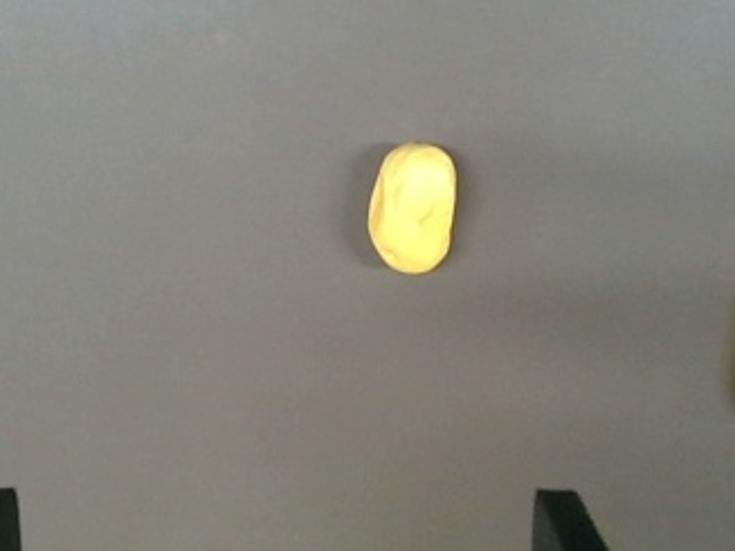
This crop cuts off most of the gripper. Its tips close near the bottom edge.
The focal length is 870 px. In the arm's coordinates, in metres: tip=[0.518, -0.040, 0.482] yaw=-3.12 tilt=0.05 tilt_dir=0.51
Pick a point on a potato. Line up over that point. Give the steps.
Potato: at (412, 208)
Going straight down, the gripper lands at: (350, 232)
Error right in the image ≈ 0.043 m
Error up in the image ≈ 0.023 m
Image right, in the arm's axes = (cos(yaw), sin(yaw)) = (cos(-3.12), sin(-3.12)) = (-1.000, -0.022)
Image up, in the arm's axes = (-sin(yaw), cos(yaw)) = (0.022, -1.000)
Move = error right × image right + error up × image up = 0.043 × (-1.000, -0.022) + 0.023 × (0.022, -1.000) = (-0.042, -0.024) m
New position = tip + move = (0.518, -0.040) + (-0.042, -0.024) = (0.476, -0.064) m
Length of the move = √((-0.042)² + (-0.024)²) = 0.048 m
Lined up before the move (within 0.02 m)? 0.048 ≥ 0.02, so no
